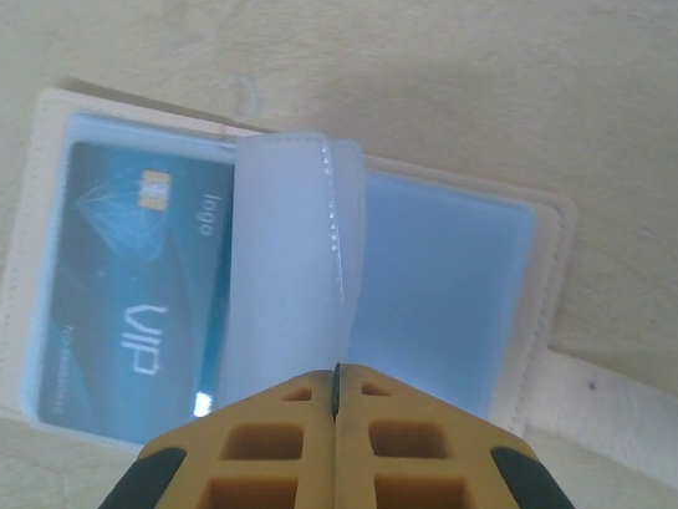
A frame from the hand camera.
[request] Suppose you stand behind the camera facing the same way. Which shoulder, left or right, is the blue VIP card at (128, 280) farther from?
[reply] right
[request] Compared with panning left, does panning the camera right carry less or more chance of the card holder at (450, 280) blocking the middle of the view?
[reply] more
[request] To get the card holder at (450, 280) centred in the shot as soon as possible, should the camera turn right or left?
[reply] right
